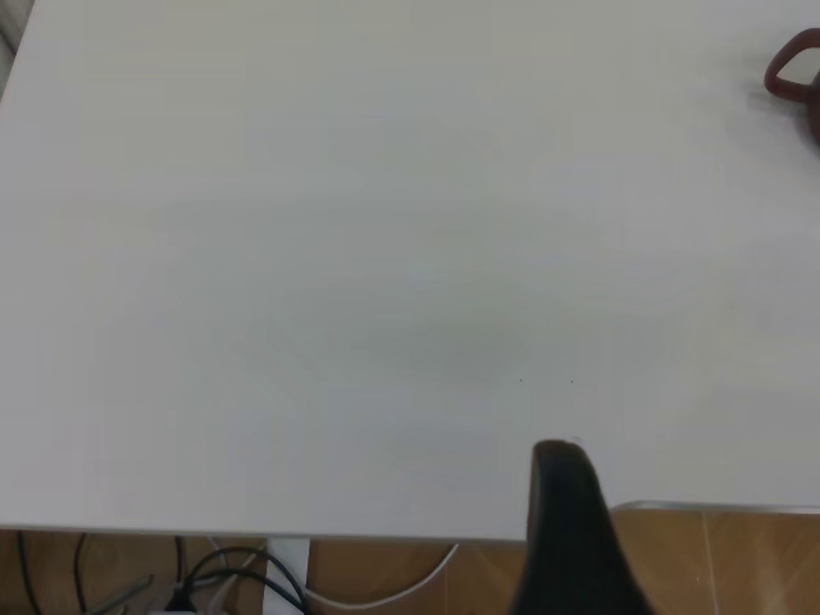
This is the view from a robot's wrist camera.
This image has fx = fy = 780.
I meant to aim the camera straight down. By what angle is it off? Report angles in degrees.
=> 25
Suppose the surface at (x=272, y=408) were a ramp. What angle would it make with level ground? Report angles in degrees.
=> 0
